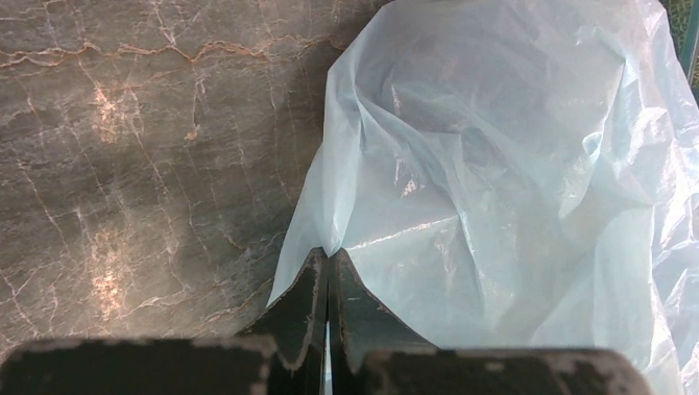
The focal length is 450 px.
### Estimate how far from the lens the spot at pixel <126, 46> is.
13.7 centimeters

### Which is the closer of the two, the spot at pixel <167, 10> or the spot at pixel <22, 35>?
the spot at pixel <22, 35>

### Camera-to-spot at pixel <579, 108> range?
16.4 centimeters

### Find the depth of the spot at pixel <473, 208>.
16.5 centimeters

